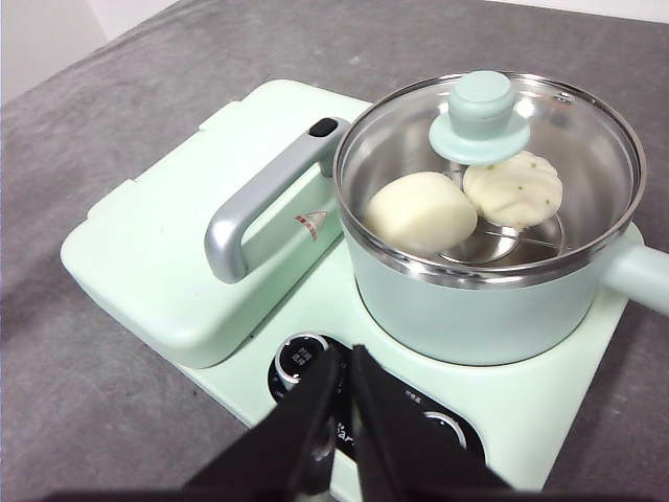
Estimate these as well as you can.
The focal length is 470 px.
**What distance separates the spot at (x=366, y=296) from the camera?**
29.1 cm.

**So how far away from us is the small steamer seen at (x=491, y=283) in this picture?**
20.9 cm.

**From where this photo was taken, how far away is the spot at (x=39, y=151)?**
59.6 cm.

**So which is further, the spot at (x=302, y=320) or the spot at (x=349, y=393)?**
The spot at (x=302, y=320).

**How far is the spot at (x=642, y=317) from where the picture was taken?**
33.3 cm.

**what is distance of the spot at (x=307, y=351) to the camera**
27.1 cm.

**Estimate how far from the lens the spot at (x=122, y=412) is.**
34.7 cm.

